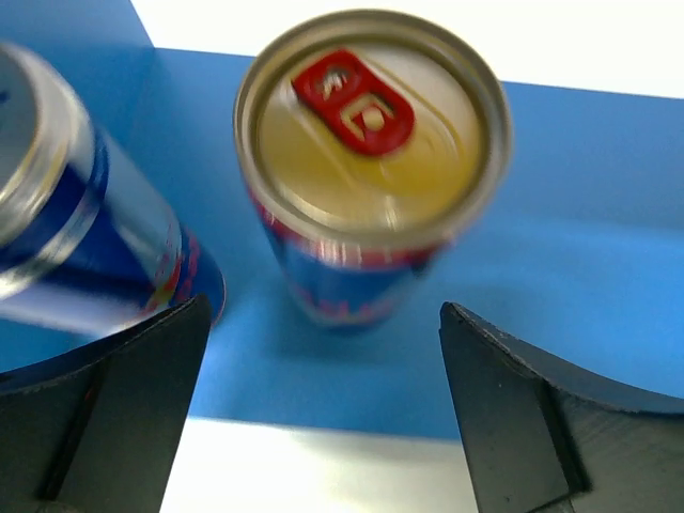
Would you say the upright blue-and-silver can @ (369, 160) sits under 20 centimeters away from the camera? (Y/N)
Y

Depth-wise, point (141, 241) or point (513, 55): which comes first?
That's point (141, 241).

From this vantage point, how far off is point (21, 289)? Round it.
It's 8 centimeters away.

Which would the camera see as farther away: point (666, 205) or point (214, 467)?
The more distant is point (666, 205).

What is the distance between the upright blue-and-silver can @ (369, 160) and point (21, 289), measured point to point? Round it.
Looks like 7 centimeters.

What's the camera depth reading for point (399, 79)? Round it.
It's about 8 centimeters away.

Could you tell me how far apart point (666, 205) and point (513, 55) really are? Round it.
13 centimeters

